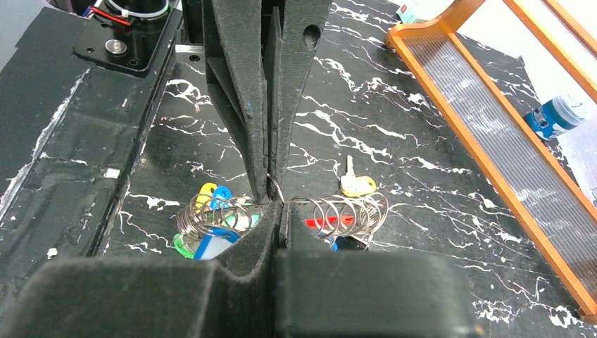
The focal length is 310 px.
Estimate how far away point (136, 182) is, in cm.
26.9
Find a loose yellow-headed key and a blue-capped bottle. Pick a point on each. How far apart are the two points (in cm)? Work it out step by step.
Loose yellow-headed key: pixel (357, 184), depth ~ 35.3 cm
Blue-capped bottle: pixel (560, 116), depth ~ 54.3 cm
Gap across the image ~ 41.8 cm
Depth gap = 54.3 - 35.3 = 19.0 cm
Straight-line distance = sqrt(gap across the image**2 + depth gap**2) = sqrt(41.8**2 + 19.0**2) = 45.9 cm
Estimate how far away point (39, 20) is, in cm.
30.5
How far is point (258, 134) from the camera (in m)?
0.138
